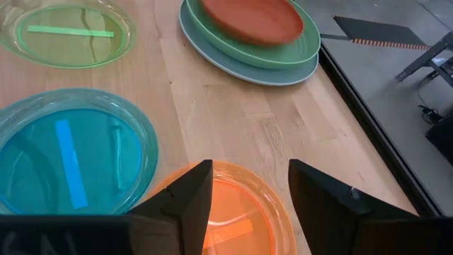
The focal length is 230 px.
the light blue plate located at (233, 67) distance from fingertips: 25.7cm
